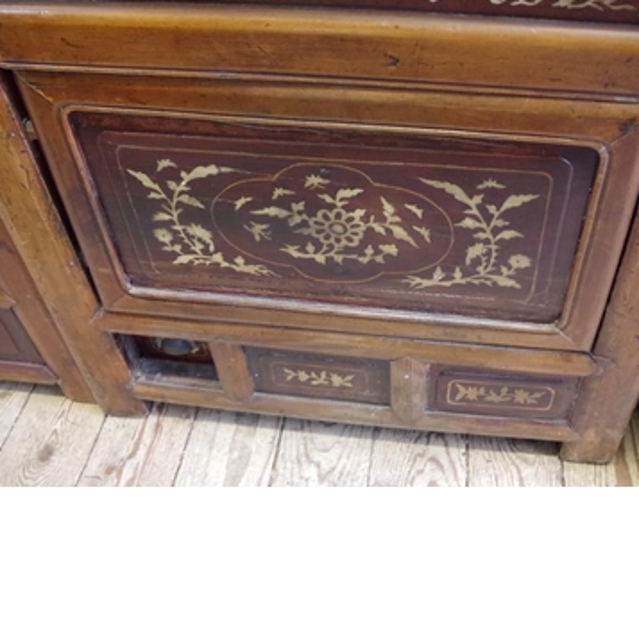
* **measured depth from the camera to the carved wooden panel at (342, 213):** 105.7 centimetres.
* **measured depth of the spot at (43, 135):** 103.8 centimetres.
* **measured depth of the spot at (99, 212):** 109.7 centimetres.
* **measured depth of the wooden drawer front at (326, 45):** 93.6 centimetres.
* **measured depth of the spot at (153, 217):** 109.7 centimetres.
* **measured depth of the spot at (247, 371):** 125.7 centimetres.
